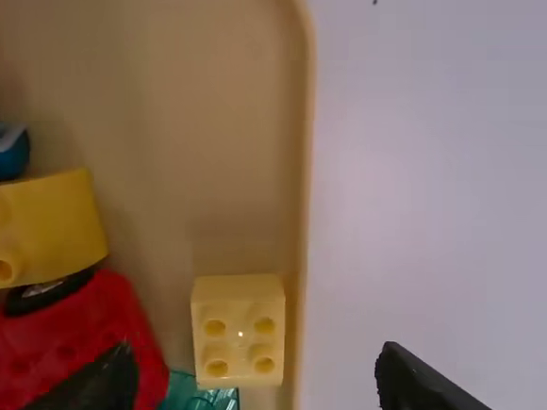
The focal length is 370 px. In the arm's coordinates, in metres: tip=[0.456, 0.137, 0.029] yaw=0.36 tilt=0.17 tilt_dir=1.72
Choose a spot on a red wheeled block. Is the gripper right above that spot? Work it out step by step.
Red wheeled block: at (48, 358)
Spot straight below the gripper: (251, 303)
Error right in the picture ~ -0.064 m
Error up in the picture ~ -0.011 m
Picture right, in the arm's axes = (cos(yaw), sin(yaw)) = (cos(0.36), sin(0.36)) = (0.936, 0.352)
Picture up, in the arm's axes = (-sin(yaw), cos(yaw)) = (-0.352, 0.936)
Move = error right * picture right + error up * picture up = -0.064 * (0.936, 0.352) + (-0.011) * (-0.352, 0.936) = (-0.056, -0.033) m
Goal = tip + move = (0.456, 0.137) + (-0.056, -0.033) = (0.400, 0.104) m
Length of the move = sqrt((-0.056)**2 + (-0.033)**2) = 0.065 m
Lined up (within 0.02 m)? 0.065 >= 0.02, so no
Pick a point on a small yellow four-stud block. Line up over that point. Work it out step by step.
Small yellow four-stud block: at (238, 331)
Spot straight below the gripper: (251, 303)
Error right in the picture ~ -0.005 m
Error up in the picture ~ -0.011 m
Picture right, in the arm's axes = (cos(yaw), sin(yaw)) = (cos(0.36), sin(0.36)) = (0.936, 0.352)
Picture up, in the arm's axes = (-sin(yaw), cos(yaw)) = (-0.352, 0.936)
Move = error right * picture right + error up * picture up = -0.005 * (0.936, 0.352) + (-0.011) * (-0.352, 0.936) = (-0.001, -0.012) m
Goal = tip + move = (0.456, 0.137) + (-0.001, -0.012) = (0.455, 0.125) m
Length of the move = sqrt((-0.001)**2 + (-0.012)**2) = 0.012 m
Lined up before the move (within 0.02 m)? 0.012 < 0.02, so yes
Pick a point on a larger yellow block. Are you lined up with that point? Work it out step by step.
Larger yellow block: at (18, 232)
Spot straight below the gripper: (251, 303)
Error right in the picture ~ -0.069 m
Error up in the picture ~ 0.029 m
Picture right, in the arm's axes = (cos(yaw), sin(yaw)) = (cos(0.36), sin(0.36)) = (0.936, 0.352)
Picture up, in the arm's axes = (-sin(yaw), cos(yaw)) = (-0.352, 0.936)
Move = error right * picture right + error up * picture up = -0.069 * (0.936, 0.352) + 0.029 * (-0.352, 0.936) = (-0.075, 0.003) m
Goal = tip + move = (0.456, 0.137) + (-0.075, 0.003) = (0.381, 0.140) m
Length of the move = sqrt((-0.075)**2 + 0.003**2) = 0.075 m
Lined up (within 0.02 m)? 0.075 >= 0.02, so no
